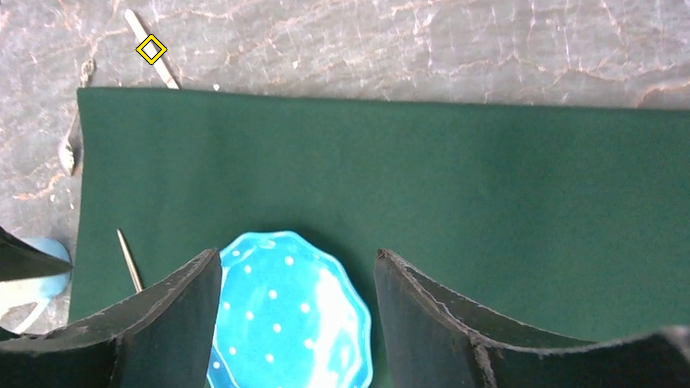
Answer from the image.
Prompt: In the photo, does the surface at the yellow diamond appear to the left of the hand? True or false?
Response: True

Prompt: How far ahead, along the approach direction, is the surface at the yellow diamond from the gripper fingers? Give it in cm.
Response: Approximately 37 cm

